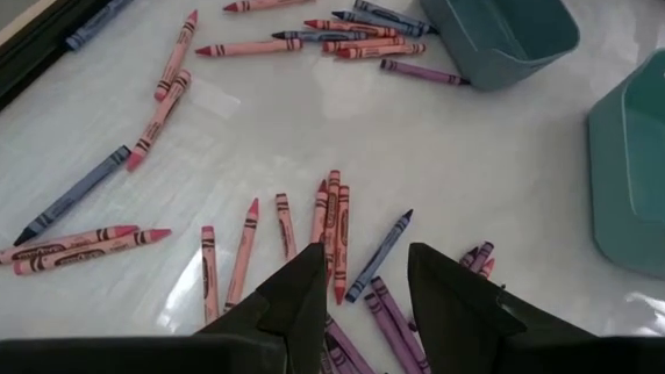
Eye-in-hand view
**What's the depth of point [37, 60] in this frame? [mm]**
around 275 millimetres

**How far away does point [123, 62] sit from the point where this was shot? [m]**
around 0.299 metres

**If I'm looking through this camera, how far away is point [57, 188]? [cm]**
around 25.5 centimetres

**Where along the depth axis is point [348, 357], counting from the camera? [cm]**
around 26.0 centimetres

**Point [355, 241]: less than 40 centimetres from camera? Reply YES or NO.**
YES

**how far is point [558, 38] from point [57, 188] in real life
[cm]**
around 45.5 centimetres

